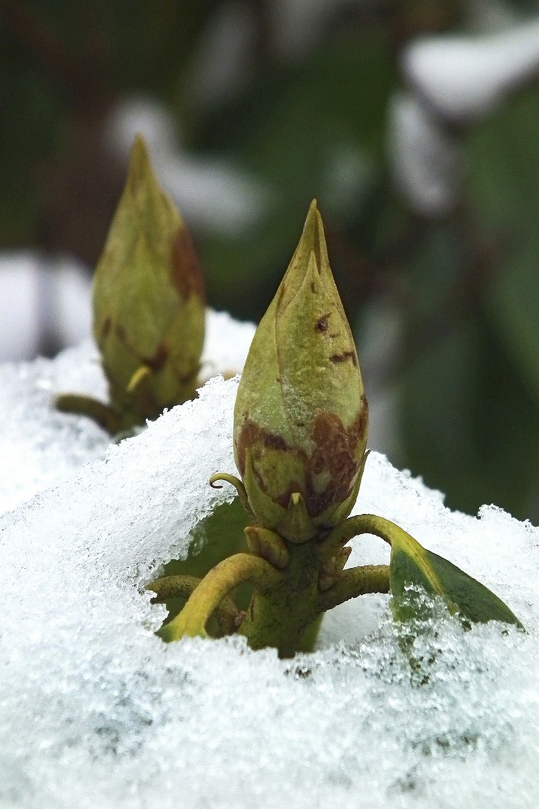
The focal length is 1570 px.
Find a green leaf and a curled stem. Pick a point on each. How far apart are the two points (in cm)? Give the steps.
Green leaf: at (440, 583), depth ~ 17.4 cm
Curled stem: at (219, 591), depth ~ 16.7 cm
Difference in the image plane ~ 2.4 cm
Depth difference = 17.4 - 16.7 = 0.7 cm
Distance = sqrt(difference in the image plane**2 + depth difference**2) = sqrt(2.4**2 + 0.7**2) = 2.5 cm
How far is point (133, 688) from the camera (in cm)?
16.4
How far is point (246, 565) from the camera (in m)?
0.173
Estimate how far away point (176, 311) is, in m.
0.229
